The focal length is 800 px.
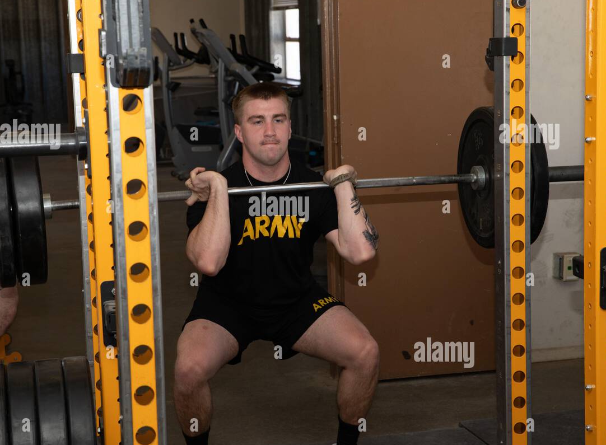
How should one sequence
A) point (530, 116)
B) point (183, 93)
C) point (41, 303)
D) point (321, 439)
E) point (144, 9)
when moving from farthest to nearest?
1. point (183, 93)
2. point (41, 303)
3. point (321, 439)
4. point (530, 116)
5. point (144, 9)

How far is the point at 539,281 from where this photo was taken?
3.28m

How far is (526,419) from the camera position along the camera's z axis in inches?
83.5

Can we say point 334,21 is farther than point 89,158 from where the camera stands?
Yes

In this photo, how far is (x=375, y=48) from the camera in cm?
301

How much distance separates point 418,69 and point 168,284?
2.18 m

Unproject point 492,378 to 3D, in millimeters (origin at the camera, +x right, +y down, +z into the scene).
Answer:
(759, 624, 3227)

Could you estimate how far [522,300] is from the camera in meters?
2.10

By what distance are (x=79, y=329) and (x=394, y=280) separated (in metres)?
1.65

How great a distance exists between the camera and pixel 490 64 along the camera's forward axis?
2.06 meters

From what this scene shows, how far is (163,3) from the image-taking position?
34.0 feet

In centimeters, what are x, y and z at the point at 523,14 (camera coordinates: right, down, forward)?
(54, -51, 200)

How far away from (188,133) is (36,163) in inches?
226

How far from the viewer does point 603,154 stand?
1.80 metres

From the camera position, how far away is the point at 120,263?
138 cm

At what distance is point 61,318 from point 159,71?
5.97m

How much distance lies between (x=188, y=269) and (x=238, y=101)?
271 centimetres

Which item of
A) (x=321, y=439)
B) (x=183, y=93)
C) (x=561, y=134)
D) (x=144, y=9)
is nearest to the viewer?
(x=144, y=9)

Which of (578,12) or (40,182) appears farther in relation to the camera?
(578,12)

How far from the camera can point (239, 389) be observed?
3161 millimetres

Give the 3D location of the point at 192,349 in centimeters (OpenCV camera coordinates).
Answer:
(-30, 34, 215)

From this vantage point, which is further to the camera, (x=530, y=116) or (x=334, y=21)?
(x=334, y=21)

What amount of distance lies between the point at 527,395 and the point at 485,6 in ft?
5.22
